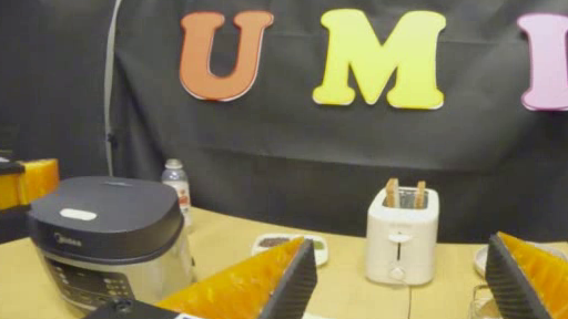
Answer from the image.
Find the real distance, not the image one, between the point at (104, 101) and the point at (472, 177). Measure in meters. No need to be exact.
1.11 m
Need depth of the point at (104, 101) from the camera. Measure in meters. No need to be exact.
1.02 m
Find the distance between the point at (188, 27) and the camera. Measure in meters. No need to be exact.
0.99 m
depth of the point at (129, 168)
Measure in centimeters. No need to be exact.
107 cm
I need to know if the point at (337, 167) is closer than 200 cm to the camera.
Yes
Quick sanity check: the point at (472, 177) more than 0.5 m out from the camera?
Yes
